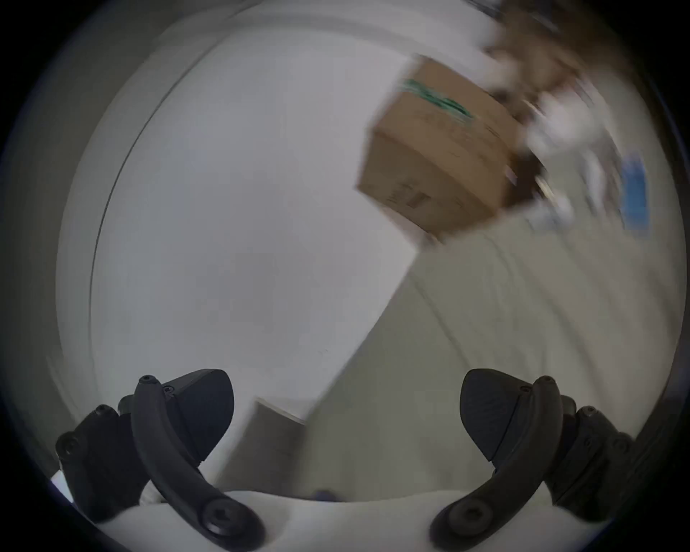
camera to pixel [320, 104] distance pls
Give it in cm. Pixel [320, 104] lies at roughly 101.1 centimeters from the camera.
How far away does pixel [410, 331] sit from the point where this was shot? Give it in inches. Along the camera's viewing axis, pixel [410, 331] is 29.4 inches out.
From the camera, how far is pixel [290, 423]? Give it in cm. The distance between the lens and pixel [290, 423] is 110.3 centimeters.
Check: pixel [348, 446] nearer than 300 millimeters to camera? No.
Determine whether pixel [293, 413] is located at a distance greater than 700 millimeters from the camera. Yes.
